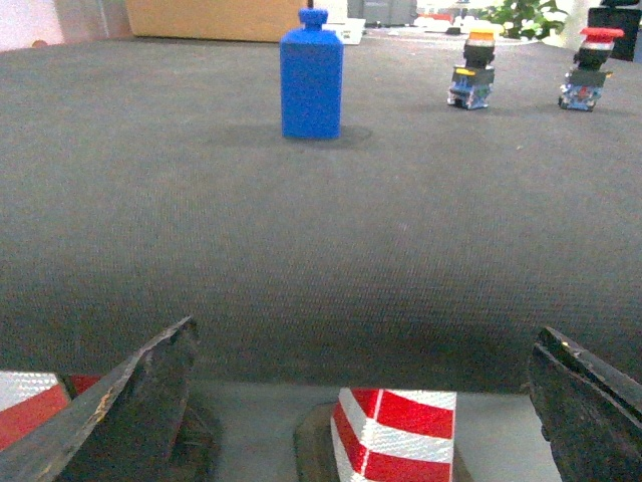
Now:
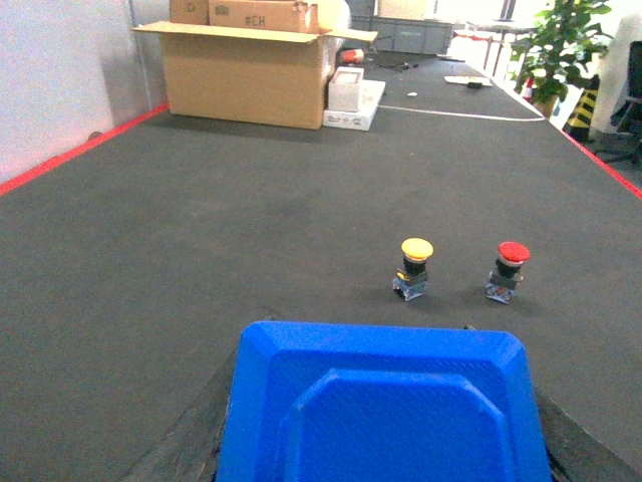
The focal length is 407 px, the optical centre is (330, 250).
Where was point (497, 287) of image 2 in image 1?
[578, 89]
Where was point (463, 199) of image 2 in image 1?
hidden
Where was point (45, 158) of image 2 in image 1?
out of view
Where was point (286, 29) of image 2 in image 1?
out of view
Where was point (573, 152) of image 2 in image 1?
hidden
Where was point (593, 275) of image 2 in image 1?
out of view
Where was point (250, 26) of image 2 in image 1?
out of view
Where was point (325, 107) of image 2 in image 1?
hidden
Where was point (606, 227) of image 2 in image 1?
out of view
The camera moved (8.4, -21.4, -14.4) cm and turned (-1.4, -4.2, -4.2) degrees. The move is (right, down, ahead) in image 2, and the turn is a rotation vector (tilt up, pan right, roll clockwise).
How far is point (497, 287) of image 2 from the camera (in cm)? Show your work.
Same point in image 1: (578, 89)
Lens distortion: small
Without the rotation = (578, 89) rotated by (1.4, 4.2, 4.2) degrees = (636, 90)
Parallax in y = 90 - 287 = -197 px
Pixels from centre = 90 - 250 = -160 px
Depth = (focal length × move down - pixels from centre × move ahead) / parallax = (407 × (-21.4) - (-160) × (-14.4)) / (-197) = (-8709.8 - 2304) / (-197) = -11013.8 / (-197) = 55.9 cm
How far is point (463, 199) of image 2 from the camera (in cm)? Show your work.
Same point in image 1: hidden, so can't triangulate
Depth by eye ≈ 84.8 cm
